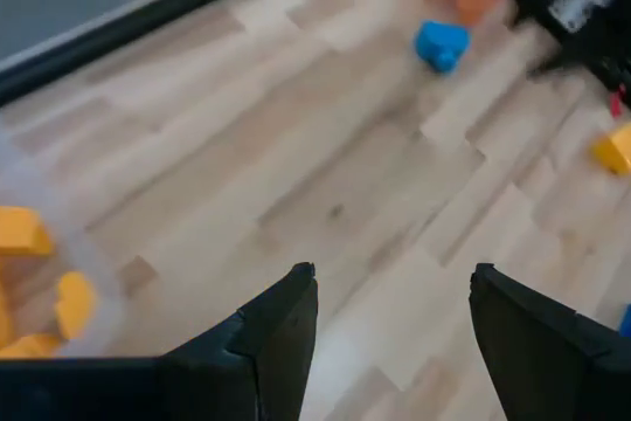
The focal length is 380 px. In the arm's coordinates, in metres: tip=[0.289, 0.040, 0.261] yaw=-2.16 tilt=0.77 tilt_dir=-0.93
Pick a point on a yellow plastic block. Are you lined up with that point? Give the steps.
Yellow plastic block: at (15, 235)
Spot straight below the gripper: (283, 334)
Offset right in the image: about -0.211 m
Offset up in the image: about 0.066 m
Image right, in the arm's axes = (cos(yaw), sin(yaw)) = (cos(-2.16), sin(-2.16)) = (-0.556, -0.831)
Image up, in the arm's axes = (-sin(yaw), cos(yaw)) = (0.831, -0.556)
Move = offset right * image right + offset up * image up = -0.211 * (-0.556, -0.831) + 0.066 * (0.831, -0.556) = (0.172, 0.139) m
Target = tip + move = (0.289, 0.040) + (0.172, 0.139) = (0.461, 0.179) m
Length of the move = sqrt(0.172^2 + 0.139^2) = 0.221 m
Lined up (within 0.02 m)? 0.221 >= 0.02, so no
